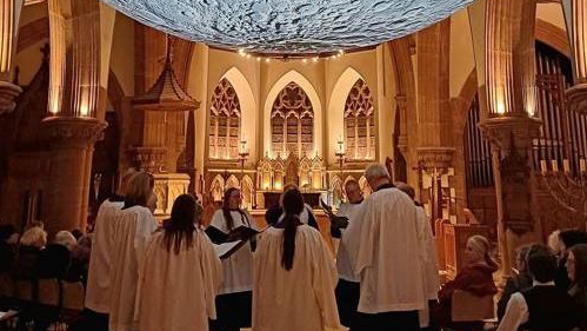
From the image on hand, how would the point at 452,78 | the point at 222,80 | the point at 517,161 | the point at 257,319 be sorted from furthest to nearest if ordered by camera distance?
the point at 222,80, the point at 452,78, the point at 517,161, the point at 257,319

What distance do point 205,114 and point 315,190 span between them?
14.9 ft

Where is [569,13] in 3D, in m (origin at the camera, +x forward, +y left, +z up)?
(5.85, -3.27, 1.80)

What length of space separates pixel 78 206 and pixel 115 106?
4662 millimetres

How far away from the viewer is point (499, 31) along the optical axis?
26.0 feet

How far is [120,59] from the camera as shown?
11653 millimetres

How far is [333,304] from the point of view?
2978mm

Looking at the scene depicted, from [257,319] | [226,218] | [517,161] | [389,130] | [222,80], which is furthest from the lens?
[222,80]

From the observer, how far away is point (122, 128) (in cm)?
1186

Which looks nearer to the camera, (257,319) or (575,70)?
(257,319)

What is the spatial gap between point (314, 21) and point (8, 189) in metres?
12.2

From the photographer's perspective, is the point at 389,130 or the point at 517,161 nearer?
the point at 517,161

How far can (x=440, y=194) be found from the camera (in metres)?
10.2

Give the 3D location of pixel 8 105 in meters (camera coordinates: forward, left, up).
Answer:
(5.50, 3.09, 0.65)

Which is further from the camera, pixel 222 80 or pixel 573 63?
pixel 222 80

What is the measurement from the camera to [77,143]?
8.10 m

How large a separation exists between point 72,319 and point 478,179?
10.7 m

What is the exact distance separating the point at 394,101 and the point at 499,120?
670cm

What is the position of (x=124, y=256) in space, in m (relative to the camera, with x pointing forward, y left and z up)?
(3.34, 1.12, -0.60)

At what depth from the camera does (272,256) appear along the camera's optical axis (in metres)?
3.04

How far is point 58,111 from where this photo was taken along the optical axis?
8238 millimetres

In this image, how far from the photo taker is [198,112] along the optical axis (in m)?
15.3

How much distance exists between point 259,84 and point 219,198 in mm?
4825
